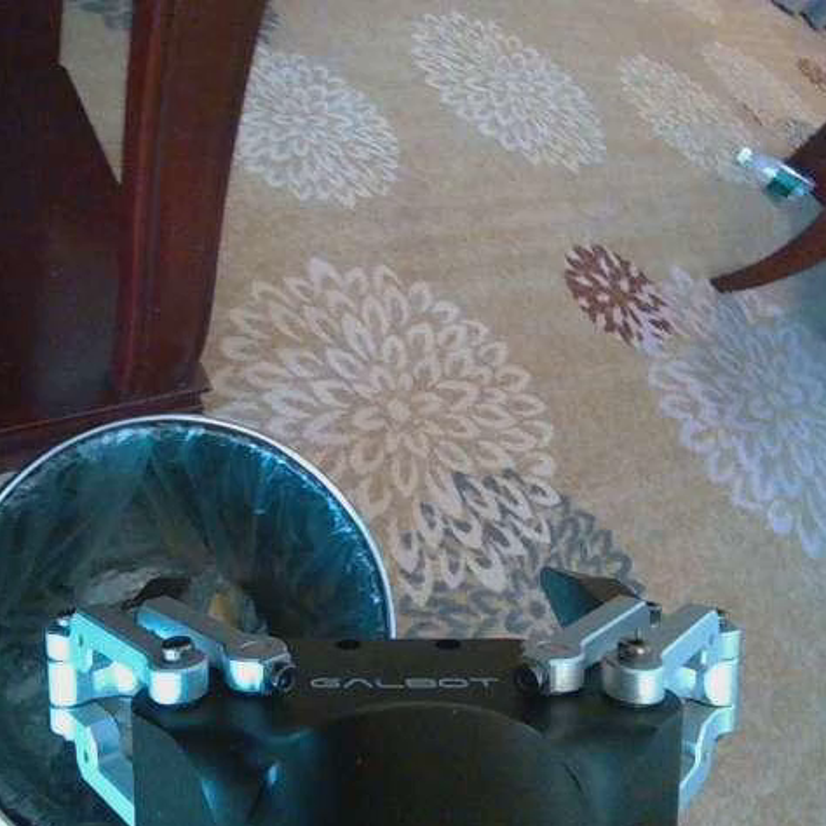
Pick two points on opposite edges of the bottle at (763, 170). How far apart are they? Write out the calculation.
True size ≈ 17.1 cm
Endpoints: (737, 154), (804, 196)
Apparent size = √((804 − 737)² + (196 − 154)²) = 79 px
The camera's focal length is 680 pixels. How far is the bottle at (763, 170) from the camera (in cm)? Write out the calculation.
Distance from the camera = focal length × true size ÷ apparent size = 680 × 17.1 ÷ 79 = 147.2 cm
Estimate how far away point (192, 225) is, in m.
0.487
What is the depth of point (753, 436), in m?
1.046
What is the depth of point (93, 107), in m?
0.828
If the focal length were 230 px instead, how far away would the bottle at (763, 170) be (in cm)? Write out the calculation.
Distance from the camera = focal length × true size ÷ apparent size = 230 × 17.1 ÷ 79 = 49.8 cm
